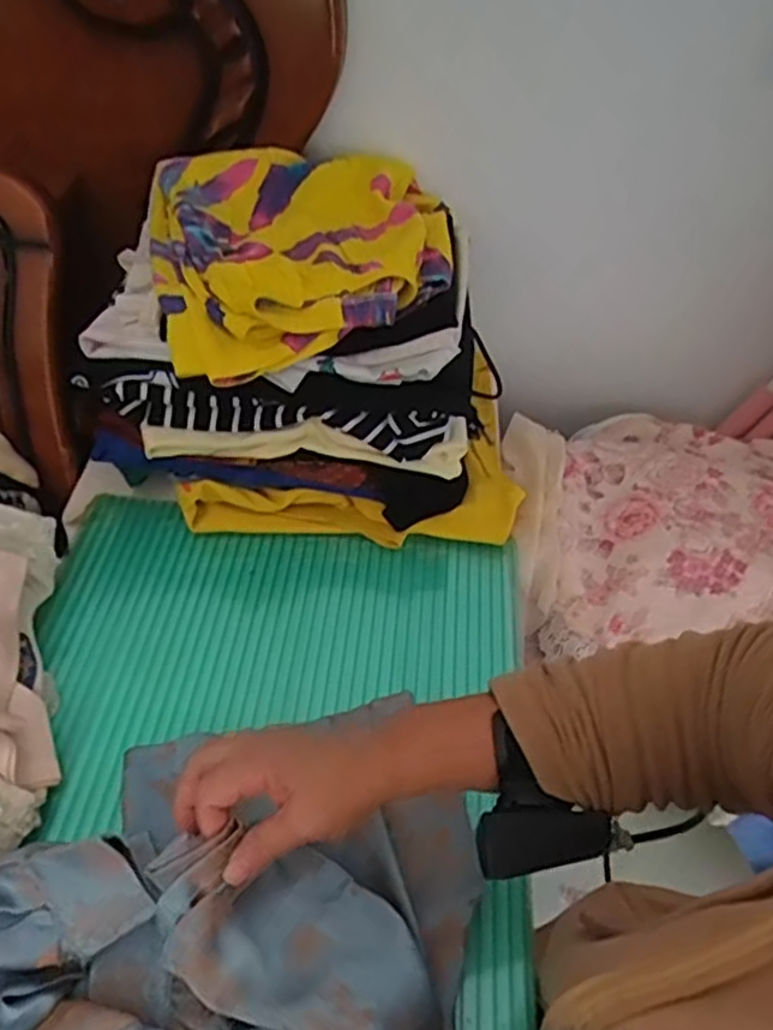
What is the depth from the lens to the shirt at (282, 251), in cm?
69.2
